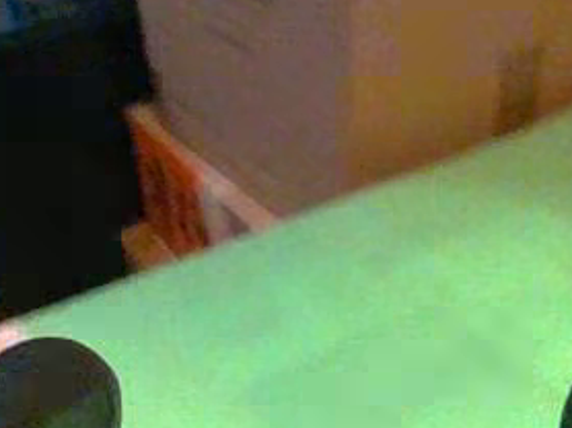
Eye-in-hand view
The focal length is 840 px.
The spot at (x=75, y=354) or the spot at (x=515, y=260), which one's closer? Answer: The spot at (x=75, y=354).
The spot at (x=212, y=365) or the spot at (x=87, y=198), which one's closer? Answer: The spot at (x=212, y=365).
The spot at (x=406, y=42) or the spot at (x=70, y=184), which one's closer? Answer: The spot at (x=406, y=42).
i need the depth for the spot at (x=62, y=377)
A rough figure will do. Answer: About 0.09 m.
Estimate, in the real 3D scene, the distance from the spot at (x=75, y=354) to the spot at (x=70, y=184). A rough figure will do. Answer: About 0.85 m.
